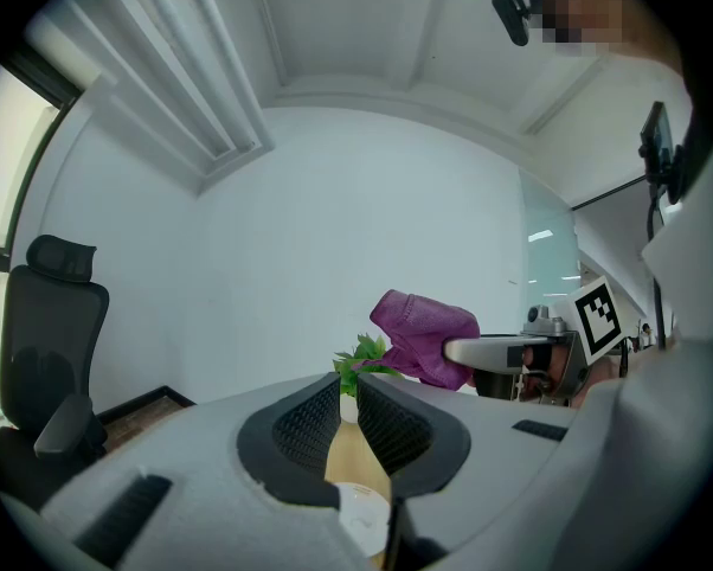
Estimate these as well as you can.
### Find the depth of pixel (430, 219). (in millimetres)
1031 millimetres

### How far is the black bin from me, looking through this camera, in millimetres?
I can't find the black bin in this picture.

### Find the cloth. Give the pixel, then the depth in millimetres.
(425, 337), 160 millimetres

